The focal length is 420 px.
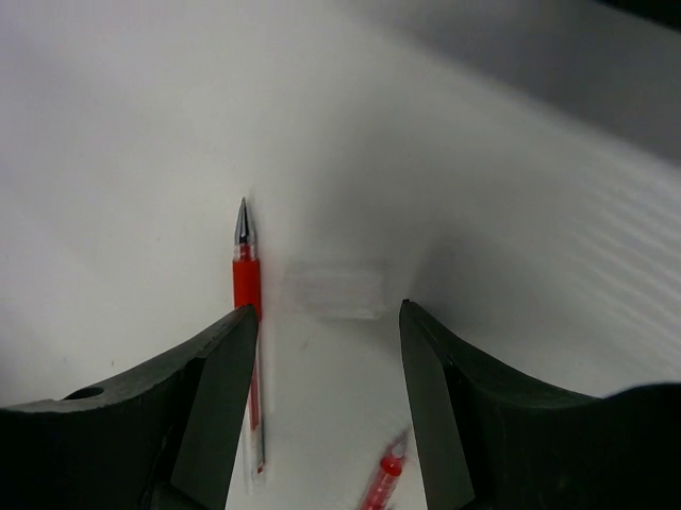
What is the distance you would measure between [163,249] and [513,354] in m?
0.161

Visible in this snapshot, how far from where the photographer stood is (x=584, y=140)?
117 mm

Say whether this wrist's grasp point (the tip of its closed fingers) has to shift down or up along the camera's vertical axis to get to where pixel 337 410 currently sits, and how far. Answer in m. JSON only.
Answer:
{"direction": "down", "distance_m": 0.043}

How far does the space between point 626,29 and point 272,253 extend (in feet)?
0.441

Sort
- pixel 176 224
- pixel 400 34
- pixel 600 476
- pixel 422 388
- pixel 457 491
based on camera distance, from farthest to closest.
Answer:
pixel 176 224 → pixel 400 34 → pixel 422 388 → pixel 457 491 → pixel 600 476

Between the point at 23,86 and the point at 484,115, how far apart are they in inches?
10.00

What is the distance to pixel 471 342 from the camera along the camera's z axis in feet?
0.462

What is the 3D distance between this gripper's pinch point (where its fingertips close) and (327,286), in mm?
17

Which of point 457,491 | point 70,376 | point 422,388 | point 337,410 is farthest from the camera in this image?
point 70,376

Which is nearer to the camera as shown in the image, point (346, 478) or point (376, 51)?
point (376, 51)

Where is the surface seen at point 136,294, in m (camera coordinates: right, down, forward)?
(-0.108, 0.019, 0.219)

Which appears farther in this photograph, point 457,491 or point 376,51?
point 376,51

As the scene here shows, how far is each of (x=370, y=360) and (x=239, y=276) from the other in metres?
0.063

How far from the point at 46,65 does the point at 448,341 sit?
253 millimetres

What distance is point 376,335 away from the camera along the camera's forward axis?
157mm

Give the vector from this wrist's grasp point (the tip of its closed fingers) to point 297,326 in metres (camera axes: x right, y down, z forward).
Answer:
(-0.013, 0.009, 0.024)

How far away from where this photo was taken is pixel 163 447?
0.240 ft

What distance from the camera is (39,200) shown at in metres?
0.247

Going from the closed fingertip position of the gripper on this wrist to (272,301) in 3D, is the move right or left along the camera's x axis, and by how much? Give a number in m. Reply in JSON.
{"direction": "left", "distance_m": 0.024}

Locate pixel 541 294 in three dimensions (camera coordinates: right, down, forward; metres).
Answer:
(0.061, 0.011, 0.128)

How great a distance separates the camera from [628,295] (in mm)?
118

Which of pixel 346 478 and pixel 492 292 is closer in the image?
pixel 492 292

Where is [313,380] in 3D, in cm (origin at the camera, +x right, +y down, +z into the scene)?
(-1.2, 5.1, 17.4)

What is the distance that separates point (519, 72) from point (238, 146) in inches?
4.22

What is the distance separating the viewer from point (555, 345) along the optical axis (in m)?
0.129

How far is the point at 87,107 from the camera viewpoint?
0.213 m

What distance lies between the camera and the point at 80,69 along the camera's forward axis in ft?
0.691
